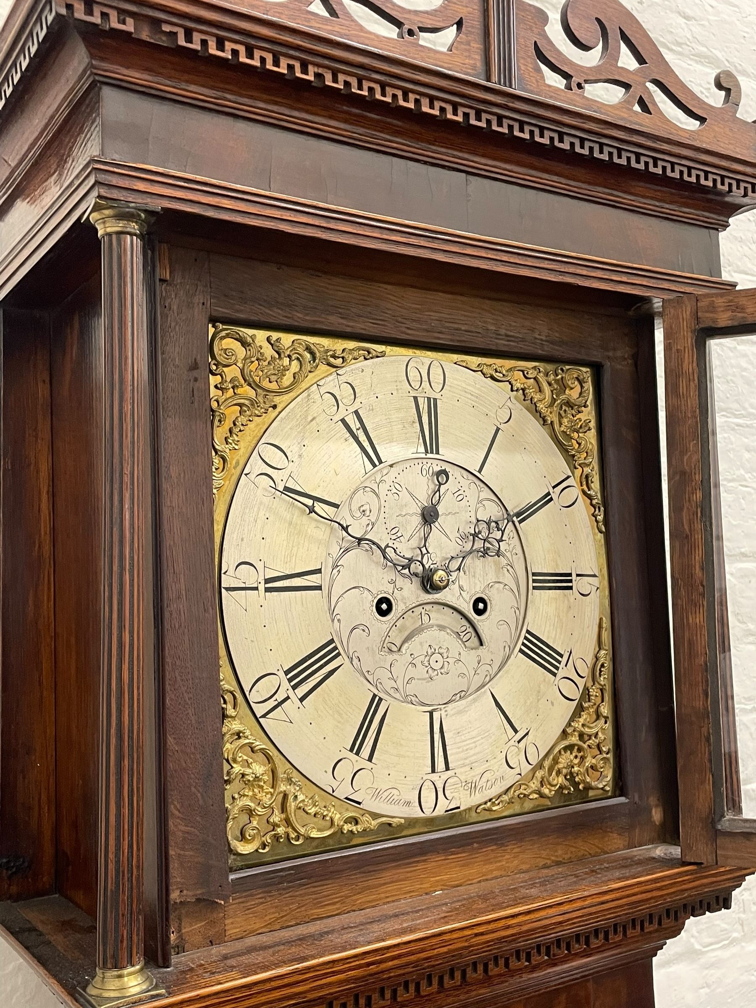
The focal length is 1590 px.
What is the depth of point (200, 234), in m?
0.96
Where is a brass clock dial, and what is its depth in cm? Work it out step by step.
Location: (409, 585)
Opposite edges: (393, 355), (426, 815)
Size in the image = sqrt((426 - 393)^2 + (815 - 355)^2) = 461 px
Physical size ≈ 30.0 cm
Depth = focal length * physical size / size in the image = 1590 * 30.0 / 461 = 103.5 cm
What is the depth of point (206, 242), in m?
0.97
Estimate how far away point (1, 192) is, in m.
1.03
